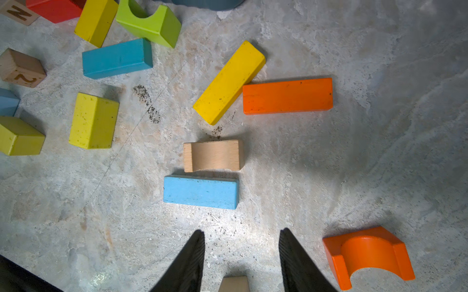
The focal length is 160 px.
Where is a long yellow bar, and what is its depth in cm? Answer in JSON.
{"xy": [229, 82], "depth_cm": 18.0}
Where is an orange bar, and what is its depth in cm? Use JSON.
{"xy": [287, 96], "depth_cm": 17.0}
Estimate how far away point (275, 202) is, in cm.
18.5
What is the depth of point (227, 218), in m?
0.19
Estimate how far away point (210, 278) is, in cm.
19.6
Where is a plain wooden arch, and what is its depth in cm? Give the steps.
Location: (213, 155)
Edges: (213, 141), (214, 169)
Size in pixels = √((214 - 213)² + (169 - 141)²) = 28 px
True size ≈ 3.0 cm
Depth = focal length · true size / size in pixels = 160 · 3.0 / 28 = 17.1 cm
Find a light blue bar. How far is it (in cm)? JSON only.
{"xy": [200, 192], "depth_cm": 18.4}
